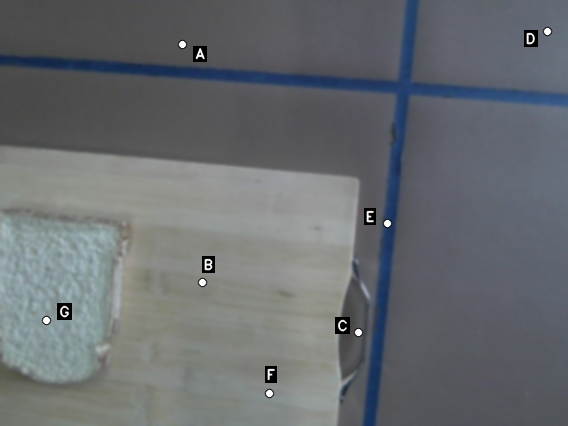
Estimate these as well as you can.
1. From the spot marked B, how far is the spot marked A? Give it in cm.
The distance separating the spot marked B and the spot marked A is roughly 20.7cm.
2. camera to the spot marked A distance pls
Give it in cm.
The range from the camera to the spot marked A is 35.9cm.
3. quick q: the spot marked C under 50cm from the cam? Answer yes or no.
yes
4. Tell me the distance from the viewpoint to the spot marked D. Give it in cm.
The range from the camera to the spot marked D is 33.6cm.
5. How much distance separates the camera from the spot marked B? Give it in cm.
The spot marked B has a depth from the camera of 34.3cm.
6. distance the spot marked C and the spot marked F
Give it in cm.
As the crow flies, the spot marked C to the spot marked F is 9.0cm.
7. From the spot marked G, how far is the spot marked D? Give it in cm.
Straight-line distance, the spot marked G to the spot marked D: 48.3cm.
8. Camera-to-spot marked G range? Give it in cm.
Looking through the camera, the spot marked G is about 34.7cm away.
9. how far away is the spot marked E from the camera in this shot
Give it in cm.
The spot marked E has a depth from the camera of 34.4cm.
